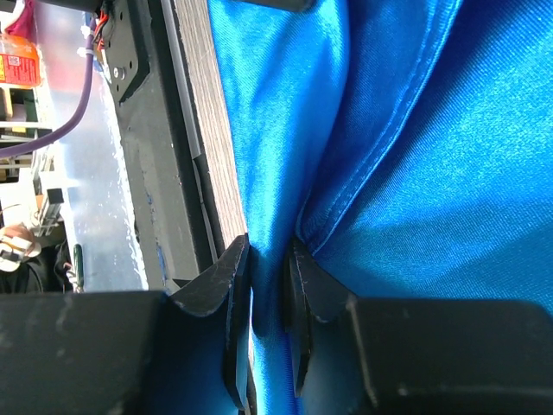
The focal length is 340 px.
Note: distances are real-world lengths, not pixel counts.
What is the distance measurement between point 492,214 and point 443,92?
0.04 metres

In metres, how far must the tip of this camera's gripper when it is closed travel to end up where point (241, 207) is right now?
0.04

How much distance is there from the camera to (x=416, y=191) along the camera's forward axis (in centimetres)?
10.5

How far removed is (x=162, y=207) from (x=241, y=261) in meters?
0.17

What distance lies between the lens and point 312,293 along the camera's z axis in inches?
3.32

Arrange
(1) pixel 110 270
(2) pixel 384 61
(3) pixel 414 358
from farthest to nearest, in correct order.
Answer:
1. (1) pixel 110 270
2. (2) pixel 384 61
3. (3) pixel 414 358

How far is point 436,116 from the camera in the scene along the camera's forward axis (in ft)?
0.32

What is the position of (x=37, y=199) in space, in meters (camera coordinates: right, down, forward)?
(-0.572, -0.019, 0.797)

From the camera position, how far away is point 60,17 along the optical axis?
0.46 metres

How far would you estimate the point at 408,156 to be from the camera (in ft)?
0.34

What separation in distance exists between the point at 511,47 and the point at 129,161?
29.8 centimetres

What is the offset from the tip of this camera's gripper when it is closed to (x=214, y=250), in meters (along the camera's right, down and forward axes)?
(-0.044, 0.014, 0.100)

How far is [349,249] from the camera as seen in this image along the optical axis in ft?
0.41

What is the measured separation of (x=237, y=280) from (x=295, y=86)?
0.07m

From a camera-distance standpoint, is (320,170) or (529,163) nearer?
(529,163)

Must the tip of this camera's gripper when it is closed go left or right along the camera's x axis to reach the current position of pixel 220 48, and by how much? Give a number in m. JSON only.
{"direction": "left", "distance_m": 0.020}

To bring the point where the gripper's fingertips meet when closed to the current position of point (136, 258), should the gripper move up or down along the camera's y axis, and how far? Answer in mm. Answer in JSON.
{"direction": "down", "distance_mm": 33}

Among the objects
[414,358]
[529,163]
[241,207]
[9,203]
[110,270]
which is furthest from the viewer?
[9,203]

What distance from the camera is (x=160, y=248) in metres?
0.28

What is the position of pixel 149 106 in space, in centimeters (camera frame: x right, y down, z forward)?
(-10.1, -7.8, 26.4)

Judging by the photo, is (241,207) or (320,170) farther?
(241,207)

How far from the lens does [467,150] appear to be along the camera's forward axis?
94 millimetres

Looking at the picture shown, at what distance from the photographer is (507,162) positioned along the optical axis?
0.09 meters

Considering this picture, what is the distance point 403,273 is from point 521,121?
0.06 m

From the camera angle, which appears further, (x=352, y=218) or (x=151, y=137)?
(x=151, y=137)

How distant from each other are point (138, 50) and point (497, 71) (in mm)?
246

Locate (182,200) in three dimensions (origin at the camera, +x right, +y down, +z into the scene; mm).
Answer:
(-68, -5, 242)
